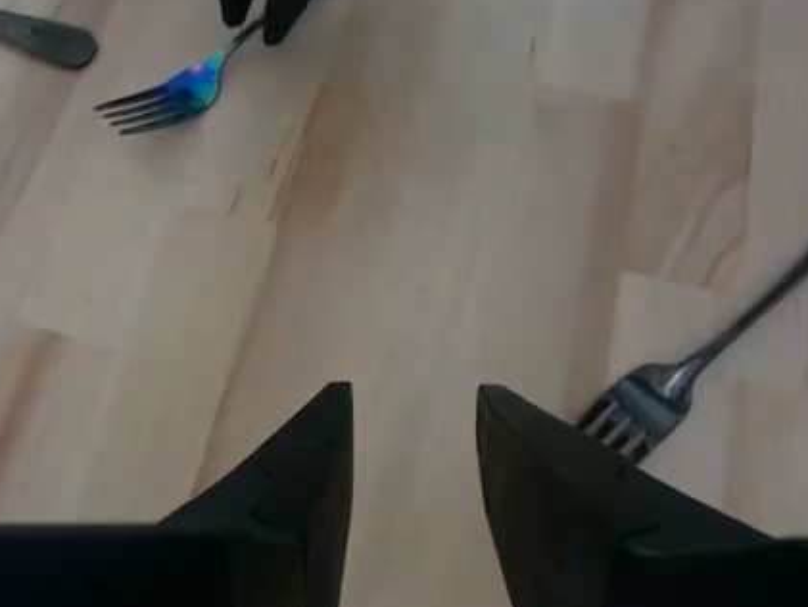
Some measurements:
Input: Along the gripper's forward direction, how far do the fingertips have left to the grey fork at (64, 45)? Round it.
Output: 22 cm.
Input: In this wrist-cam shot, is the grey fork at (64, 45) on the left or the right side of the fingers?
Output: Left.
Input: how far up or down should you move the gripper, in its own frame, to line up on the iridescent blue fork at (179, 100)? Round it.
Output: Up by 5 cm.
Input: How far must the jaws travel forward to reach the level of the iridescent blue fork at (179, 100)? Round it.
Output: 19 cm.
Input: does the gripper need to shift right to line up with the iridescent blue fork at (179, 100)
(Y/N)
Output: N.
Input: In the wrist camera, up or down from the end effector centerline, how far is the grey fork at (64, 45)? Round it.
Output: Up by 7 cm.
